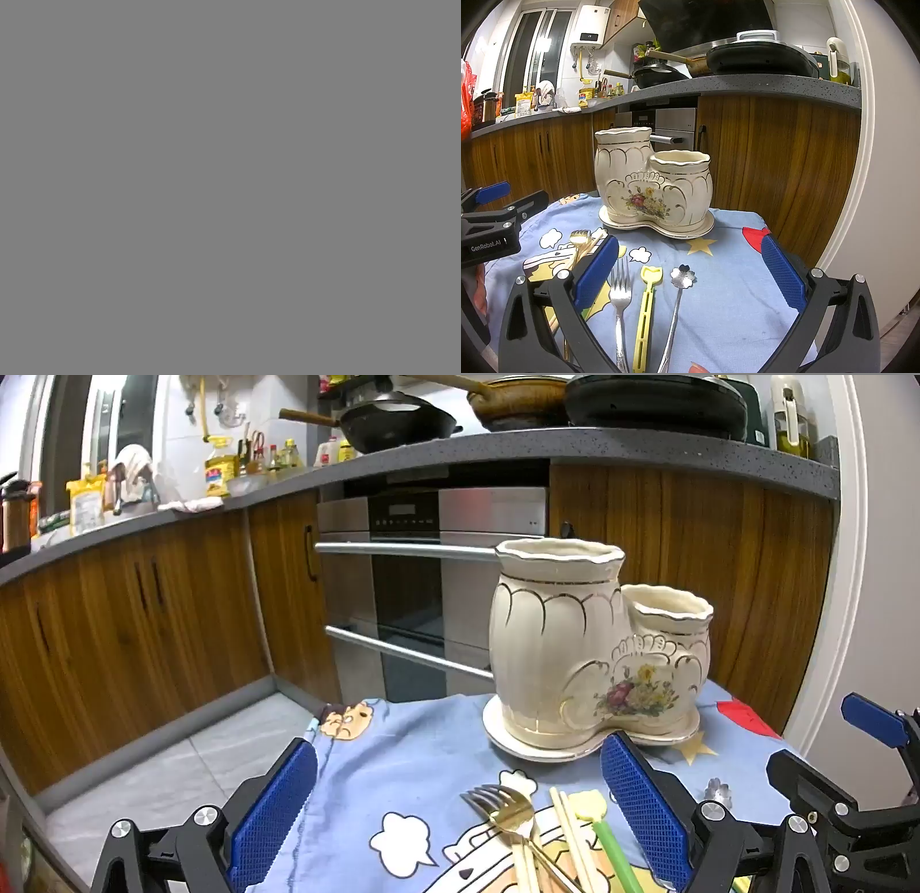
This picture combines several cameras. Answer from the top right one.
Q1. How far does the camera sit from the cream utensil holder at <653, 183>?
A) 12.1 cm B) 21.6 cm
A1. B

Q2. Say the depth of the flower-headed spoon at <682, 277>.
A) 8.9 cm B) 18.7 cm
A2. B

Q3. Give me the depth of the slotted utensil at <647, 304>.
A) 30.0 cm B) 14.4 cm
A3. B

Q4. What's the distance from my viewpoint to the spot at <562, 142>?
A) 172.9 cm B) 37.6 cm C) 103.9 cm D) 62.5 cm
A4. C

